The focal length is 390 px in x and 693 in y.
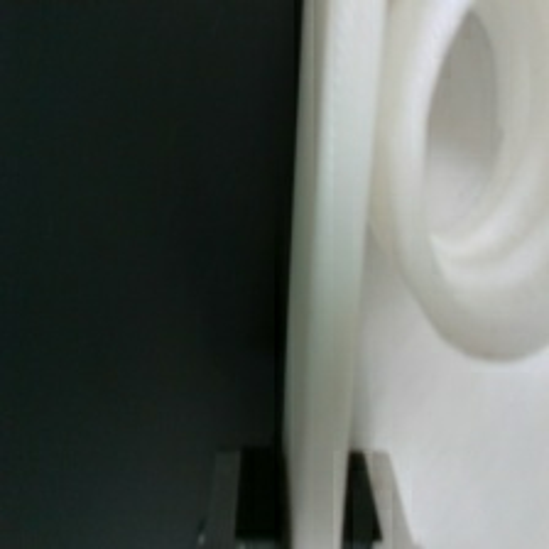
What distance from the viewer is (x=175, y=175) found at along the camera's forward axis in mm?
91

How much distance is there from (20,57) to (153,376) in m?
0.050

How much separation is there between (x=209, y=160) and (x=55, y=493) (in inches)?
2.64

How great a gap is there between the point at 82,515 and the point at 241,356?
0.169 ft

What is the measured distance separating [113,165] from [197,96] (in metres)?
0.022

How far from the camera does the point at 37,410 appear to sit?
0.100 m

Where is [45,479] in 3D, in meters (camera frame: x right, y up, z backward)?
(-0.062, -0.031, -0.104)

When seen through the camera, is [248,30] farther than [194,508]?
No

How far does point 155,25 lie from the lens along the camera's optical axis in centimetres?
8.5

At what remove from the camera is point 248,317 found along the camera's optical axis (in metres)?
0.096

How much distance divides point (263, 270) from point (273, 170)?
0.046ft

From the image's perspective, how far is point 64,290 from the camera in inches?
3.75

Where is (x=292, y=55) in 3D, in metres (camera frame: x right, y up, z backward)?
(0.003, 0.028, -0.089)

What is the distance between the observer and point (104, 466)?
0.340 ft

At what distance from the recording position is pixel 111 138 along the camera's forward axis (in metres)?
0.089

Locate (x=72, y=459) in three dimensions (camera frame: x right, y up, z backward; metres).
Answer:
(-0.055, -0.028, -0.103)

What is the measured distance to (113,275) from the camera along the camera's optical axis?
9.5 cm

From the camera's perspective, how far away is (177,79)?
87 millimetres

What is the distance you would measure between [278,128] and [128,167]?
0.035 metres
